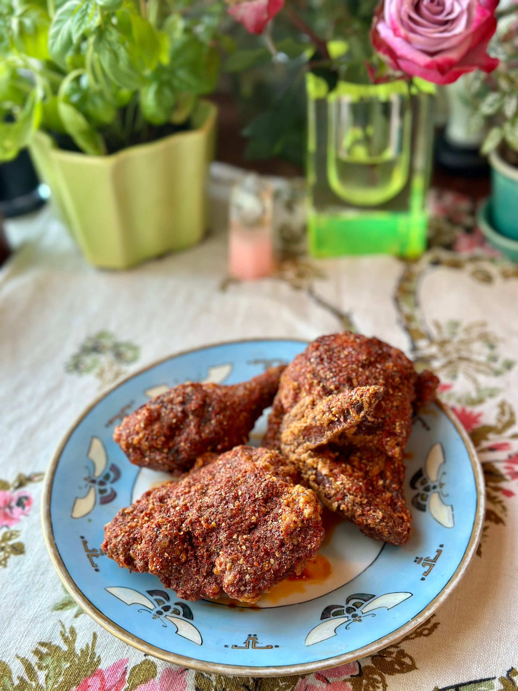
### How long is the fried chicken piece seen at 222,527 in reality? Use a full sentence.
Measured end to end, the fried chicken piece seen at 222,527 is approximately 120 mm.

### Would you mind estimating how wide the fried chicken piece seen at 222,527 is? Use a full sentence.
The true width of the fried chicken piece seen at 222,527 is 74 mm.

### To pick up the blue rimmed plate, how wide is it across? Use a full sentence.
For the blue rimmed plate, the width is 238 mm.

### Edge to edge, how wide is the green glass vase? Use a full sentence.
The breadth of the green glass vase is about 96 mm.

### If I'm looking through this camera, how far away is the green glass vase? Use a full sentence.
The green glass vase has a depth from the camera of 758 mm.

